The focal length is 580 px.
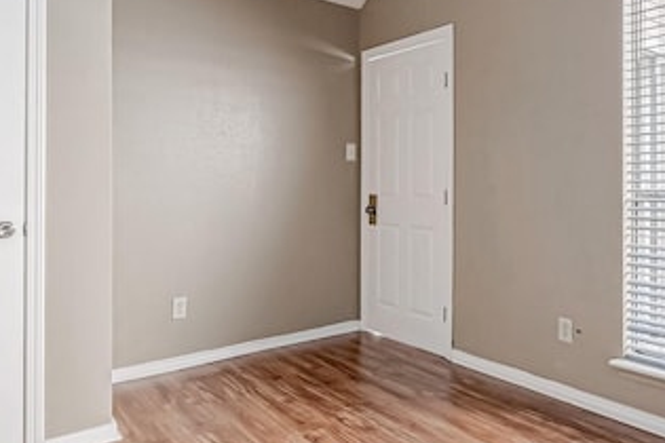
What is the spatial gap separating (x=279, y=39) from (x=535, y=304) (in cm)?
242

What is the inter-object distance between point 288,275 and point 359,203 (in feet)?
2.57

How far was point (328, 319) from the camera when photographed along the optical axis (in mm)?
4328

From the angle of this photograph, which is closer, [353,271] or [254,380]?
[254,380]

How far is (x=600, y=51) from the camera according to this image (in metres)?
2.66

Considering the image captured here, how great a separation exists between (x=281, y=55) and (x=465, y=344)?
2.28 metres

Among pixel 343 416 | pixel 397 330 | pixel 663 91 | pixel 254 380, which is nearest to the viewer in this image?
pixel 663 91

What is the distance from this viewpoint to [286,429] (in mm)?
2785

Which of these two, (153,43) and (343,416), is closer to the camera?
(343,416)

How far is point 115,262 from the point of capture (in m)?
3.48

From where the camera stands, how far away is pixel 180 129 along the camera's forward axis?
3.64 meters

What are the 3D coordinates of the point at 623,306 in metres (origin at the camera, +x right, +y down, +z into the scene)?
(1.41, 0.41, 2.66)

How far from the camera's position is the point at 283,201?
13.3 feet

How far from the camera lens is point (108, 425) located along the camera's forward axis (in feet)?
9.02

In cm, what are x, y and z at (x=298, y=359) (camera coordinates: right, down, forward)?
(-19, 87, 381)

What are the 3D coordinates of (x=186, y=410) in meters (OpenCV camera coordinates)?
(-0.70, 0.93, 3.05)

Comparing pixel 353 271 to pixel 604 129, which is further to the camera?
pixel 353 271

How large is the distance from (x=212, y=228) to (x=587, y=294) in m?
2.29

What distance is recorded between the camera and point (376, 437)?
8.72 feet

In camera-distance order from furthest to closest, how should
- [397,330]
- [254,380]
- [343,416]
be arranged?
1. [397,330]
2. [254,380]
3. [343,416]

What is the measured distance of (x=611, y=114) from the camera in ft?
8.66

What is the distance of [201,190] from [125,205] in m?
0.46

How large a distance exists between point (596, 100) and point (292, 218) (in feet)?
7.19
